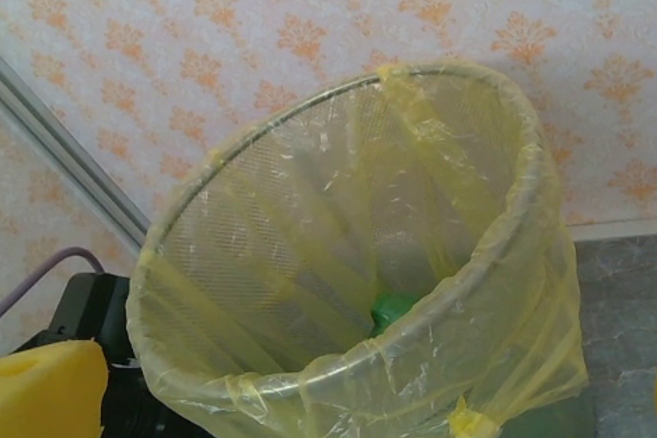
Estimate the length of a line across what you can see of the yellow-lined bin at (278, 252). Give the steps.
True span ≈ 24.5 cm
Edges: (128, 323), (577, 274)
Apparent span = √((577 − 128)² + (323 − 274)²) = 452 px
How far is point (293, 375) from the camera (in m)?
0.228
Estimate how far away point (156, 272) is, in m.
0.346
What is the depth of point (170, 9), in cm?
58.3
